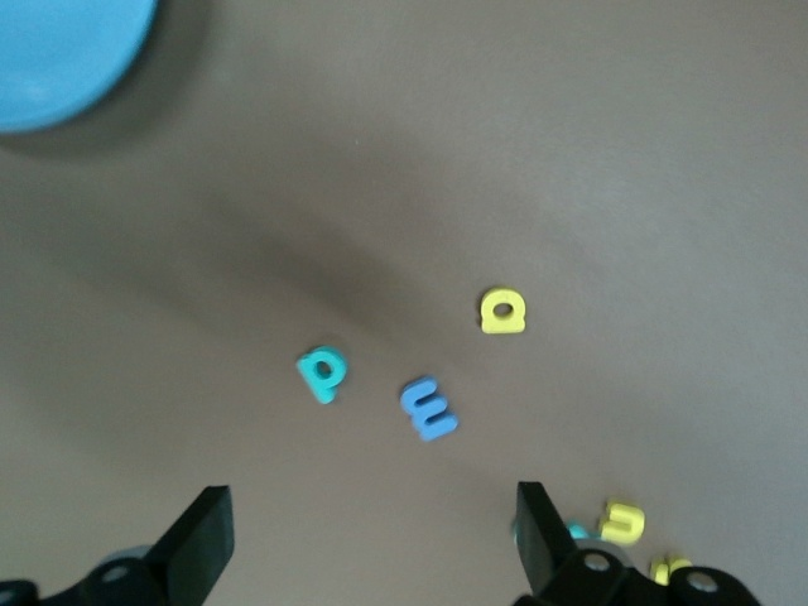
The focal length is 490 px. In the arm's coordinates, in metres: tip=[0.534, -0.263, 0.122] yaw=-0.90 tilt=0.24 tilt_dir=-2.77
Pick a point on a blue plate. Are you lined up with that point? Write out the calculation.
Blue plate: pixel (66, 49)
Going straight down, the gripper lands at: (405, 343)
Error right in the image ≈ -0.168 m
Error up in the image ≈ 0.163 m
Image right, in the arm's axes = (cos(yaw), sin(yaw)) = (cos(-0.90), sin(-0.90)) = (0.622, -0.783)
Image up, in the arm's axes = (-sin(yaw), cos(yaw)) = (0.783, 0.622)
Move = error right × image right + error up × image up = -0.168 × (0.622, -0.783) + 0.163 × (0.783, 0.622) = (0.023, 0.233) m
New position = tip + move = (0.534, -0.263) + (0.023, 0.233) = (0.557, -0.030) m
Distance to move = √(0.023² + 0.233²) = 0.234 m
Lined up (within 0.02 m)? 0.234 ≥ 0.02, so no
